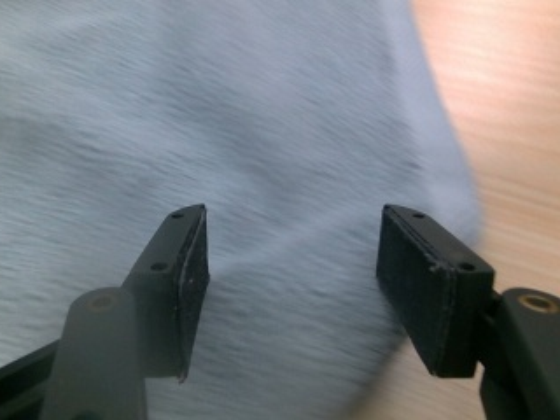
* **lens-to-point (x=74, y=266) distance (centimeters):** 13.1
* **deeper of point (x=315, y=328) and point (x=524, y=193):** point (x=524, y=193)
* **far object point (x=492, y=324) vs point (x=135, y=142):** point (x=135, y=142)
